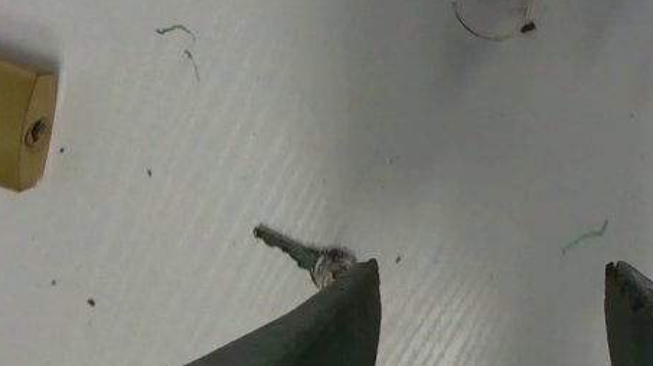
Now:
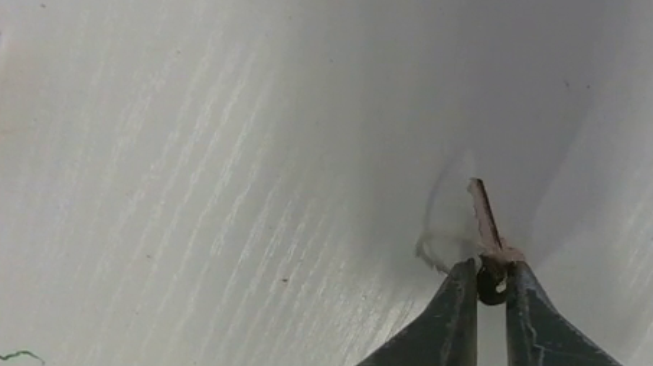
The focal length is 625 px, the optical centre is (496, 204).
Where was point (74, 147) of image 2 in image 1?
out of view
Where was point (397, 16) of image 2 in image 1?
out of view
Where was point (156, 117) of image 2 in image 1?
out of view
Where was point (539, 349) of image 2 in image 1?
on the gripper
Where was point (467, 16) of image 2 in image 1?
out of view
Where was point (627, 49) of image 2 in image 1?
out of view
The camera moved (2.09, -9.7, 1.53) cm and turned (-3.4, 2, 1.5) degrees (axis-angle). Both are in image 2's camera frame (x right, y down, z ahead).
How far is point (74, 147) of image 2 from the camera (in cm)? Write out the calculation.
In image 1: out of view, so can't triangulate
Depth by eye ≈ 14.0 cm
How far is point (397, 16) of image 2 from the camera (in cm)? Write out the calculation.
In image 1: out of view, so can't triangulate
Depth by eye ≈ 13.4 cm
